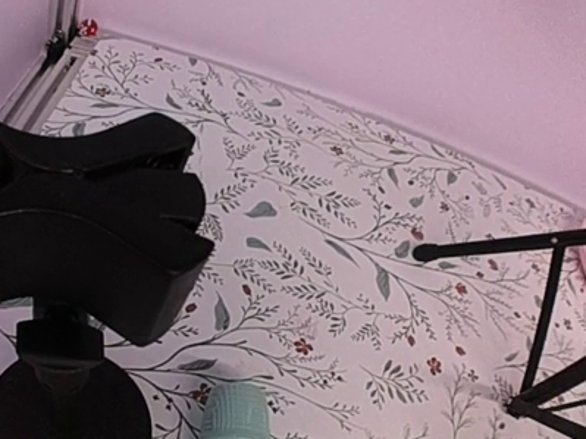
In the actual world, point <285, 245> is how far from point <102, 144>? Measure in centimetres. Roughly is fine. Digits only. 33
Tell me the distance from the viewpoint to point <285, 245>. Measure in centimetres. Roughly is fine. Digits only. 44
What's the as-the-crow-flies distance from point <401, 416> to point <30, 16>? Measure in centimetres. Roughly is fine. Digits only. 54
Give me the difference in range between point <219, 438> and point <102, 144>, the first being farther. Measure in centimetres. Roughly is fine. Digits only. 16
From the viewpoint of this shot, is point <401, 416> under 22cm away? no
